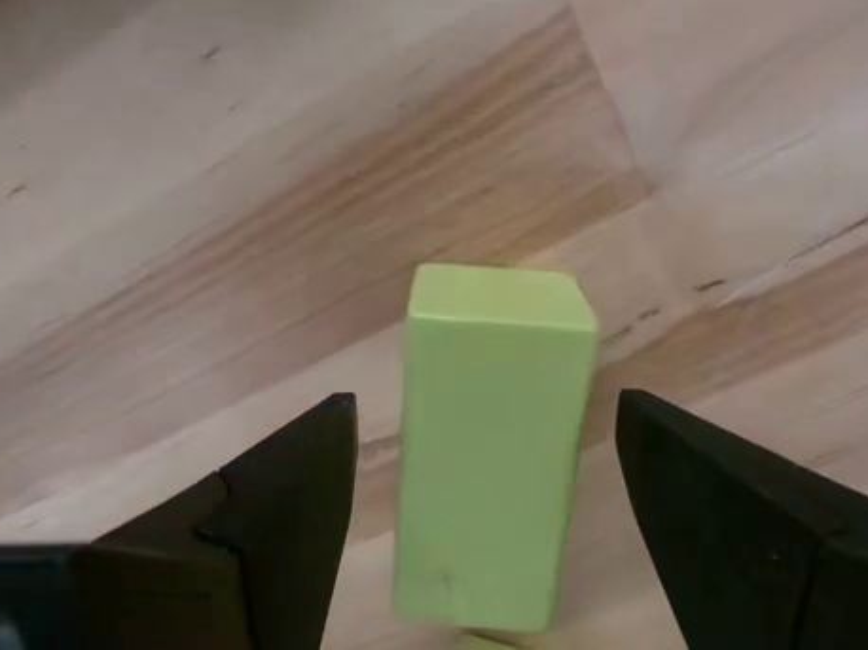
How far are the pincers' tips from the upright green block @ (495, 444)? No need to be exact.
roughly 1 cm

